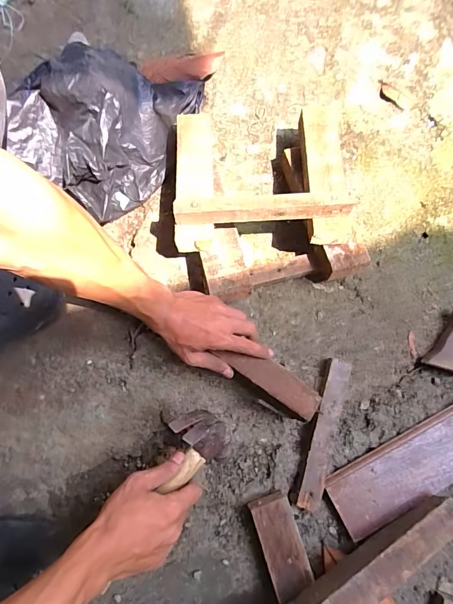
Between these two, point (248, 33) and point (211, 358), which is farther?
point (248, 33)

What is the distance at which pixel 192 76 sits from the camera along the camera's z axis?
62.8 cm

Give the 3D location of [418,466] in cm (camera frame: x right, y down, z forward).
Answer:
(26.9, 23.0, 51.9)

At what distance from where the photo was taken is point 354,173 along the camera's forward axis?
631 millimetres

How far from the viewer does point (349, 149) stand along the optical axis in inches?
25.26

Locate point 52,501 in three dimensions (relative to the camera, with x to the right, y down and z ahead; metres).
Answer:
(-0.240, 0.275, 0.511)

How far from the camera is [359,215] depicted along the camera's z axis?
61.3cm

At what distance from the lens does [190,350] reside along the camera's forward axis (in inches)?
18.56

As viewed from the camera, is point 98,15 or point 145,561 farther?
point 98,15

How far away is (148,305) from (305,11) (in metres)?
0.671

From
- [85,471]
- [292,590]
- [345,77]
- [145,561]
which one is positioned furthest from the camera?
[345,77]

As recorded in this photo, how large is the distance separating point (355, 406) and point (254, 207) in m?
0.331

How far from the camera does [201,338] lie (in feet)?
1.495

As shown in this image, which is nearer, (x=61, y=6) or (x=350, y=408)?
(x=350, y=408)

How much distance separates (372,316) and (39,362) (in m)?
0.512

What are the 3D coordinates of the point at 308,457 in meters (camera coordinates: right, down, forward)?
(0.114, 0.216, 0.515)

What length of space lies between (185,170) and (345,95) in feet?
1.125

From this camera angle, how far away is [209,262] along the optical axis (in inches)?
20.70

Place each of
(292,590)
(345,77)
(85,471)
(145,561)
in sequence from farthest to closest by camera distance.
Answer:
1. (345,77)
2. (85,471)
3. (292,590)
4. (145,561)

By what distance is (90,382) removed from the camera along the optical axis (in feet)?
1.799

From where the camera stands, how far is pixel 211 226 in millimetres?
531

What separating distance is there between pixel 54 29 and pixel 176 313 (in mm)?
634

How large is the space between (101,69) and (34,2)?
1.008 feet
